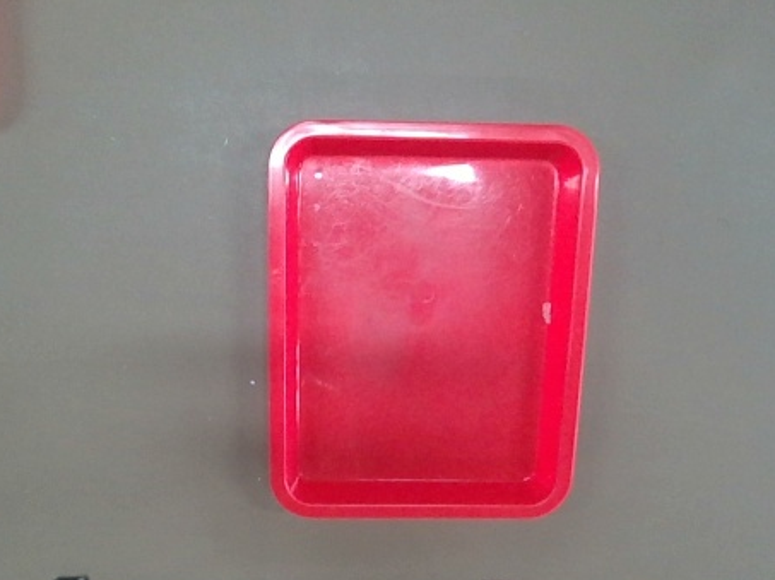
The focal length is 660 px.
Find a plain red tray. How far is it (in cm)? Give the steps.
Position in the image: (428, 271)
Edges: (433, 124), (433, 515)
Size in the image = 515 - 124 = 391 px
Real size ≈ 33.0 cm
Distance from the camera = focal length · real size / size in the image = 660 · 33.0 / 391 = 55.7 cm
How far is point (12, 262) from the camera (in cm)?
56.1
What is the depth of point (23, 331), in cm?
57.3
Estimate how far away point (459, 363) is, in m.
0.583
